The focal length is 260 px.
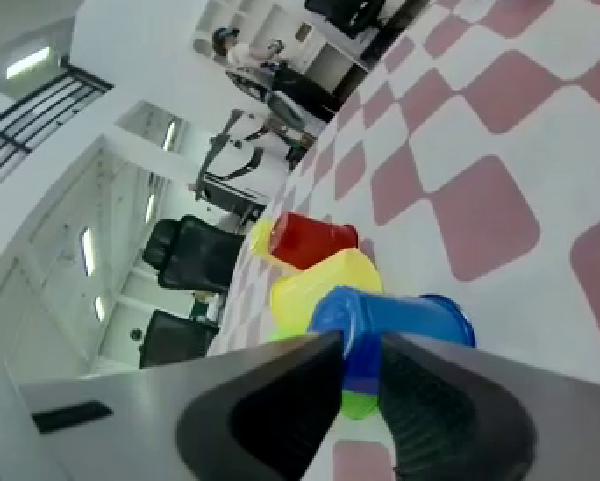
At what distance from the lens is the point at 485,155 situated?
155mm

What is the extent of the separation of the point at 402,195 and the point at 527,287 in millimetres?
143

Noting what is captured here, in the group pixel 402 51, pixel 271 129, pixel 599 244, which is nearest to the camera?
pixel 599 244

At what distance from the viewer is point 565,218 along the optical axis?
0.312 feet

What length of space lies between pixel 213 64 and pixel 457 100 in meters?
3.481

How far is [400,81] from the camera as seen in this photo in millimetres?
308

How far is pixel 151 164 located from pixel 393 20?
3.278 meters

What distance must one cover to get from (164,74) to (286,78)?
1.894 metres

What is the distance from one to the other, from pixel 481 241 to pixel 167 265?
6.155 feet

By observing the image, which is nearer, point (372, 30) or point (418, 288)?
point (418, 288)

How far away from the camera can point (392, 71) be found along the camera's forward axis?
34.6cm

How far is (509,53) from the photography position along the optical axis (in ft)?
0.479

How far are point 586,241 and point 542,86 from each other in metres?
0.119

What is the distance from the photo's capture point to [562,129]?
101mm

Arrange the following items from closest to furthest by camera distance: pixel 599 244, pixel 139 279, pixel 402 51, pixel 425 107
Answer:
pixel 599 244
pixel 425 107
pixel 402 51
pixel 139 279

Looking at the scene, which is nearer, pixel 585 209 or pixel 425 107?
pixel 585 209

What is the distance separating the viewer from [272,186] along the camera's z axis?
8.824ft

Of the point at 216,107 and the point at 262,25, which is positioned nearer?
the point at 262,25

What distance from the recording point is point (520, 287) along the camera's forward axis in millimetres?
112

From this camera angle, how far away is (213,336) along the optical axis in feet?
6.424

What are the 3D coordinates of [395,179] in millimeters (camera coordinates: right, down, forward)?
(95, -61, 249)

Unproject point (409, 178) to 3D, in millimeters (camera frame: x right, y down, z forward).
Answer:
(102, -58, 229)

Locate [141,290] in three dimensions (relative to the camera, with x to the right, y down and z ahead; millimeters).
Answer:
(-3451, 1125, 5609)
